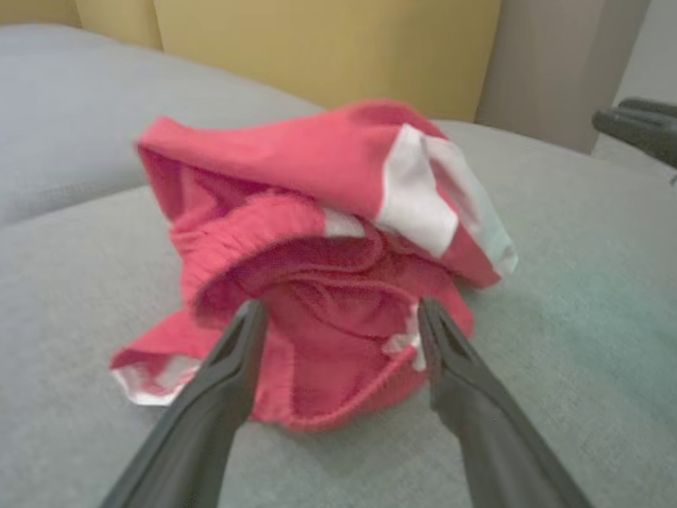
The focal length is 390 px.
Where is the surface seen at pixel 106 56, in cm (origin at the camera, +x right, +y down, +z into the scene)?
(-60.8, -51.9, 102.4)

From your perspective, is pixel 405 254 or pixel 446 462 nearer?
pixel 446 462

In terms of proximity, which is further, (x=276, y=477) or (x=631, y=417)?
(x=631, y=417)

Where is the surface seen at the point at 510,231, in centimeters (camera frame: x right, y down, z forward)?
(13.5, -1.8, 30.3)

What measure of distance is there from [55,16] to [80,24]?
0.401ft

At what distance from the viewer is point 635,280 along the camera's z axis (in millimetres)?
269

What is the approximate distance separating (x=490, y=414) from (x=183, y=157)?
141mm

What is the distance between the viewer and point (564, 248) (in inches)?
11.52

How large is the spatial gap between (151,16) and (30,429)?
5.444 feet

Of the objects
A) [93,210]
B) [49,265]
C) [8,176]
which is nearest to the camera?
[49,265]

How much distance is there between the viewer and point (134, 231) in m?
0.279

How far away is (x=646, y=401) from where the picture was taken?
0.189 metres

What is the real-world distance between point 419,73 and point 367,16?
131 millimetres

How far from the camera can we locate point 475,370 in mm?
80

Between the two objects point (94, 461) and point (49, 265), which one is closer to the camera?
point (94, 461)

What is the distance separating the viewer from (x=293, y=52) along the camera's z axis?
0.850 m

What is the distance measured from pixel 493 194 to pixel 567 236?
0.077 metres

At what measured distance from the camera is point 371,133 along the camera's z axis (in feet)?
0.481

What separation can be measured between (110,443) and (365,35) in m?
0.725

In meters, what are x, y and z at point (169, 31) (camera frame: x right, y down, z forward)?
(-0.564, -0.745, 1.315)

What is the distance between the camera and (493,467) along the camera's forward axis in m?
0.061

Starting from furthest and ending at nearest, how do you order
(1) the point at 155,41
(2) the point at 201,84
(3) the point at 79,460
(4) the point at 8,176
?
(1) the point at 155,41
(2) the point at 201,84
(4) the point at 8,176
(3) the point at 79,460

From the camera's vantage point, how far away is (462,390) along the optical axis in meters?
0.077
